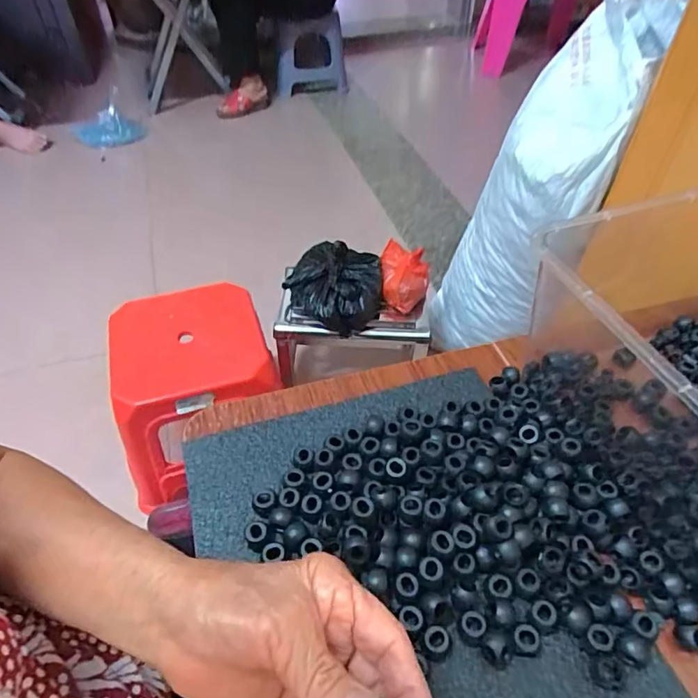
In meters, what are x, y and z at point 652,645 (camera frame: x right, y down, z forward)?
(0.174, 0.170, 0.296)

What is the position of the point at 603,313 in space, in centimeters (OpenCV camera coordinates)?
(15.1, -2.1, 30.4)

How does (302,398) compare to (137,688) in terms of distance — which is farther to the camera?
(302,398)

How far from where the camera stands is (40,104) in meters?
2.025

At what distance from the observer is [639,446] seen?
0.389 m

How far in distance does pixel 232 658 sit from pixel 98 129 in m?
2.126

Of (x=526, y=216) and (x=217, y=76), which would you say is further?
(x=217, y=76)

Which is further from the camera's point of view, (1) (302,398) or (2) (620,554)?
(1) (302,398)

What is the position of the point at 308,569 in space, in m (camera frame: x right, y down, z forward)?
(-0.019, 0.104, 0.242)

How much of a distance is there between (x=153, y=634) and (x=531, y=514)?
232mm

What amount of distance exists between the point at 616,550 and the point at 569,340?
199 mm

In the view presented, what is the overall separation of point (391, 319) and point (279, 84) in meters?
1.613

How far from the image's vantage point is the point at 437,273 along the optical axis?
1.418 m

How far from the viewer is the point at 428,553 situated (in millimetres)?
314

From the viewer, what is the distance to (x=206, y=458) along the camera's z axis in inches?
14.95

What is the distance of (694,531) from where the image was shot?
332mm

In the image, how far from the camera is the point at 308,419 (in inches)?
15.96

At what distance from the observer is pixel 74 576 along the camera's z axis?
10.55 inches

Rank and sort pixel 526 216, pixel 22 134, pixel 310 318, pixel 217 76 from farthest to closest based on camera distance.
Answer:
pixel 217 76 → pixel 22 134 → pixel 310 318 → pixel 526 216

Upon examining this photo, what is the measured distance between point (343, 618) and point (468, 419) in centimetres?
19.9

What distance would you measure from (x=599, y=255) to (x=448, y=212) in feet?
2.969

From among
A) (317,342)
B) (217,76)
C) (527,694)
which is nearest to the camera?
(527,694)

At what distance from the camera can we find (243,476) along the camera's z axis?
0.371 meters
